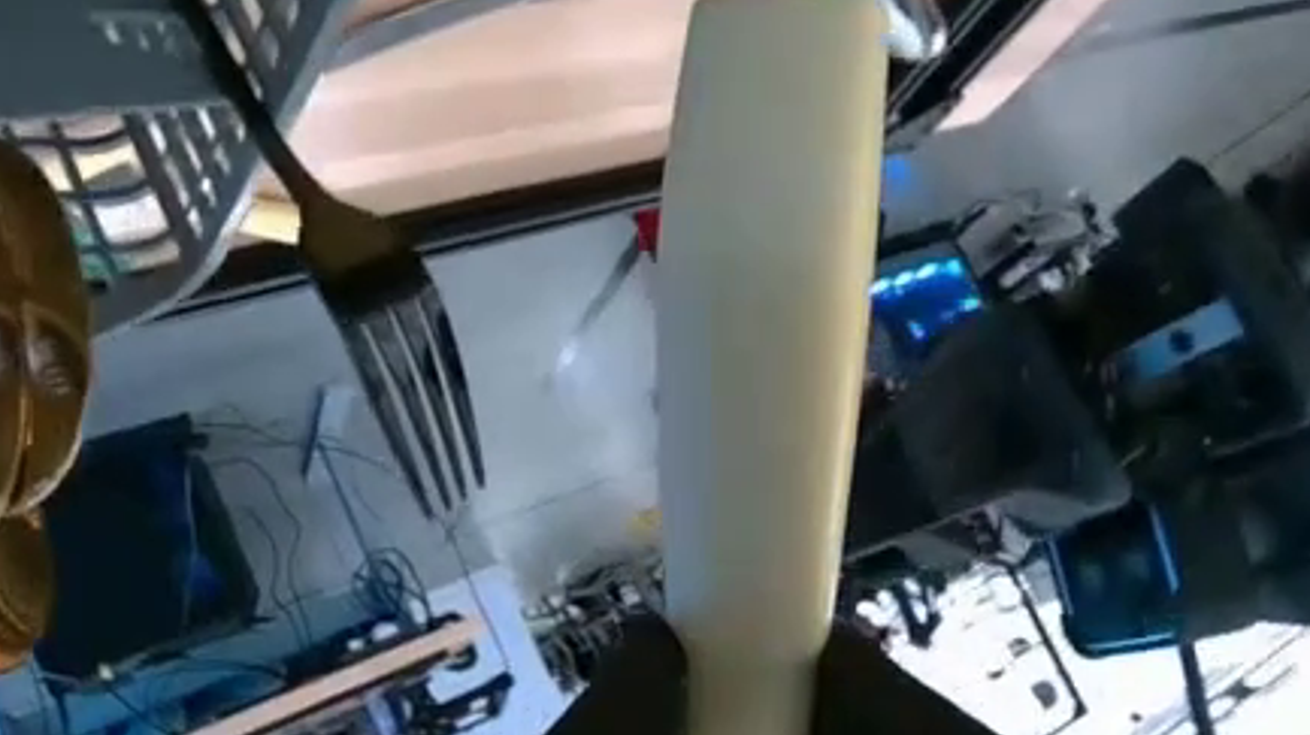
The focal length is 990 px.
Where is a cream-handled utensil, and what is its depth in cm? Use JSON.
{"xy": [760, 415], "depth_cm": 9.0}
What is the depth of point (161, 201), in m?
0.229
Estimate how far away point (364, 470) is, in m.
3.042
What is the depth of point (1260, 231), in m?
0.221
